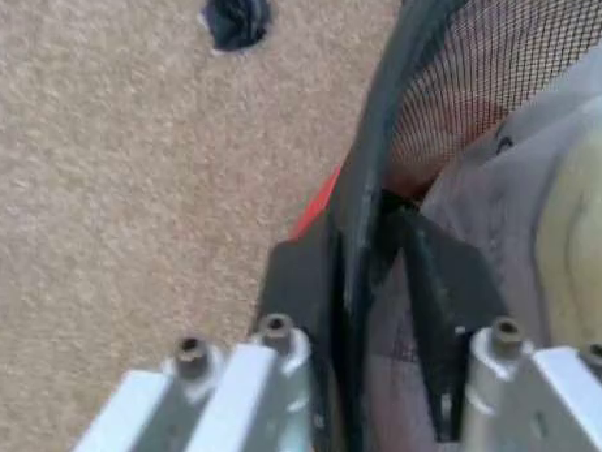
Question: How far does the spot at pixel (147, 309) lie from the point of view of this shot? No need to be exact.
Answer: The camera is 34 cm from the spot at pixel (147, 309).

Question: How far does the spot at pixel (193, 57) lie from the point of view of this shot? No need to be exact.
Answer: The camera is 38 cm from the spot at pixel (193, 57).

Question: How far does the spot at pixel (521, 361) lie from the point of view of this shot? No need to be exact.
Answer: The camera is 8 cm from the spot at pixel (521, 361).

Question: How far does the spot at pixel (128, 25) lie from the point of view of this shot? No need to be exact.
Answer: The camera is 37 cm from the spot at pixel (128, 25).

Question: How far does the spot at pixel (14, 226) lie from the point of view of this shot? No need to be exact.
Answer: The camera is 33 cm from the spot at pixel (14, 226).

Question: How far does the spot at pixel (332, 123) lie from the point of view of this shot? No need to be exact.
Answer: The camera is 39 cm from the spot at pixel (332, 123).

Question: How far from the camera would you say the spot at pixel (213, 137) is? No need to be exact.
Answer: It's 37 cm away.

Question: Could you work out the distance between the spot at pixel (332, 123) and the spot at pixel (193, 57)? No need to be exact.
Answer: approx 13 cm

